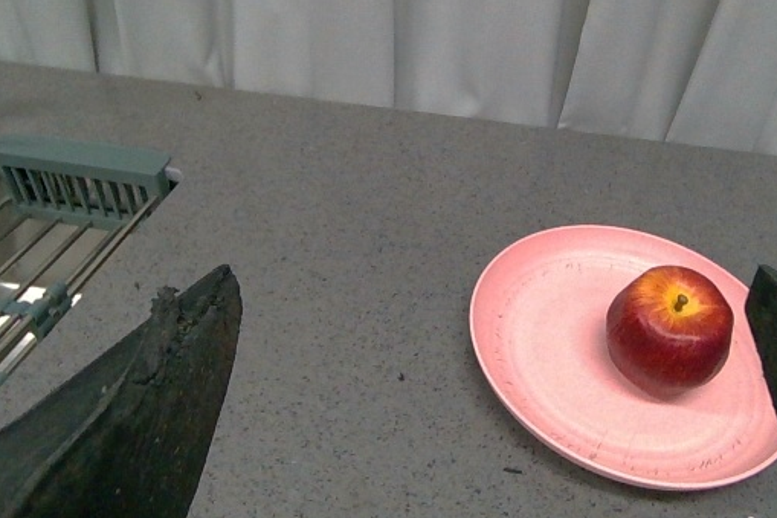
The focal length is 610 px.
> Turning the picture 90 degrees clockwise into portrait, which half would hold the apple at column 670, row 318, the bottom or top?
bottom
> To remove the apple at column 670, row 318 from the shot by discarding one half, right or left, which half goes?
right
